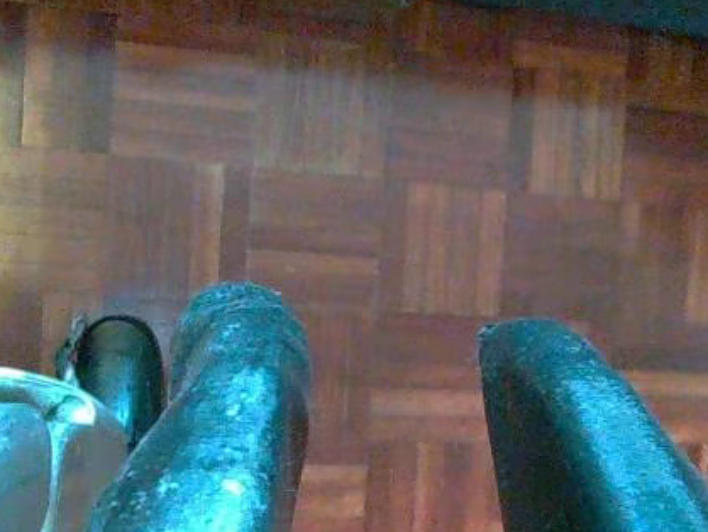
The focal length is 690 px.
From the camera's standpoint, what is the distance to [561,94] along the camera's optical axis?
28.52 inches

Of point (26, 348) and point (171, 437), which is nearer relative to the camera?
point (171, 437)

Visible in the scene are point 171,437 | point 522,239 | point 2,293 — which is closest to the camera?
point 171,437

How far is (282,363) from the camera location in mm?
75

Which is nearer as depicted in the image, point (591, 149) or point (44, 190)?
point (44, 190)

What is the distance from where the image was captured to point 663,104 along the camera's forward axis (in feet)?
2.45

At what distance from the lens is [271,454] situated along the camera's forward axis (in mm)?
59

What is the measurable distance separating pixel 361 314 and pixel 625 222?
1.024 ft

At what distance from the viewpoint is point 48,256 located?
0.63 metres

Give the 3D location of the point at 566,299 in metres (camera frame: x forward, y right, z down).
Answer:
(0.731, 0.231, 0.037)

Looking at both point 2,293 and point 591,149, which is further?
point 591,149

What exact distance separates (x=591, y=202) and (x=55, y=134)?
1.791 feet

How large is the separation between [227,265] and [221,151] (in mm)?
109

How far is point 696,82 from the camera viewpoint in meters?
0.76

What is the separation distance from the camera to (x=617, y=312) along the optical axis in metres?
0.74

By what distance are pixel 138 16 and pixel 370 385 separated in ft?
1.37

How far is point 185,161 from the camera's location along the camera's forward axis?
0.65 metres

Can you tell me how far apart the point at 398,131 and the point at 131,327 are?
0.32m

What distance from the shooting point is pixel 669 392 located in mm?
761

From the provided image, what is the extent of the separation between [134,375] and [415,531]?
0.33 meters

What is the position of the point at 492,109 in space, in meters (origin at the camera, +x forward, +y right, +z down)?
(0.710, 0.143, -0.162)

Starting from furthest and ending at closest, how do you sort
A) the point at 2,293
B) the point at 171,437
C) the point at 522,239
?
1. the point at 522,239
2. the point at 2,293
3. the point at 171,437

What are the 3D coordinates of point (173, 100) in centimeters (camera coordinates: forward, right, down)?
(64.9, -17.1, -15.5)
